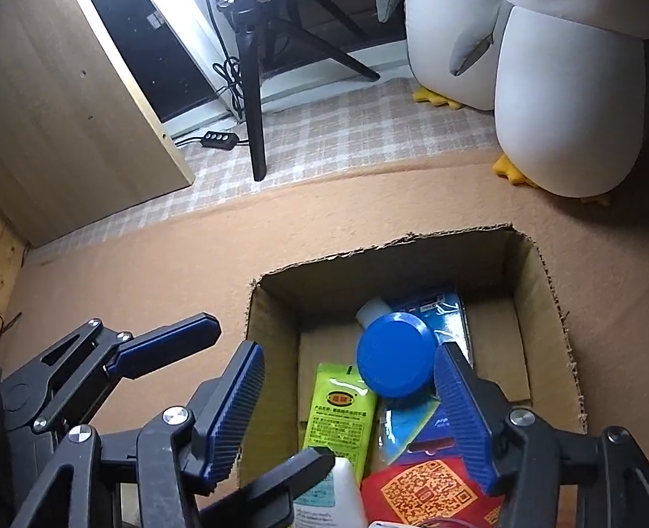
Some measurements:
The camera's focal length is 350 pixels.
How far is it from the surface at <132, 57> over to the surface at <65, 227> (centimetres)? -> 34.6 cm
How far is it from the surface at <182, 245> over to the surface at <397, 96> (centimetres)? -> 29.4 cm
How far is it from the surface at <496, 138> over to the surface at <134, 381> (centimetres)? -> 42.6 cm
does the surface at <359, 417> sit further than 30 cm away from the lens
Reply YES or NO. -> NO
